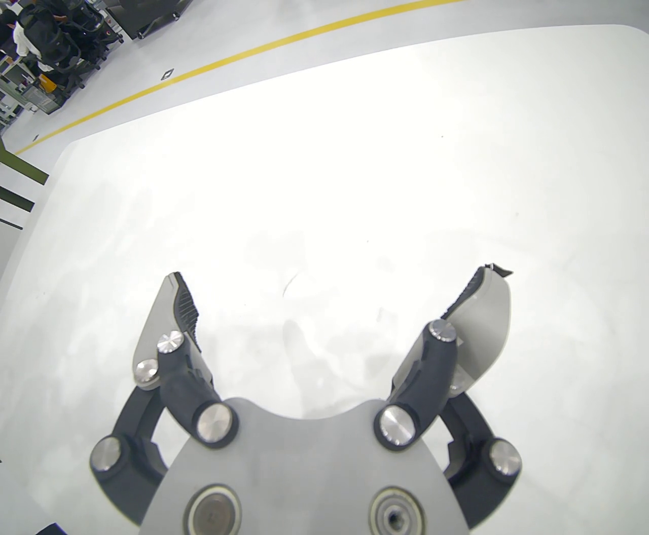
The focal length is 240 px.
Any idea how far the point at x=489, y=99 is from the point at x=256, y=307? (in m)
0.29
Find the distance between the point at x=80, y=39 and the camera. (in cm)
301
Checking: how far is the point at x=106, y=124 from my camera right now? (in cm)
221
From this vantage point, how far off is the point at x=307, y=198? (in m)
0.25
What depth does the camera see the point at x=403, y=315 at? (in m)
0.18
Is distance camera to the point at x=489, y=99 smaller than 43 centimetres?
Yes.
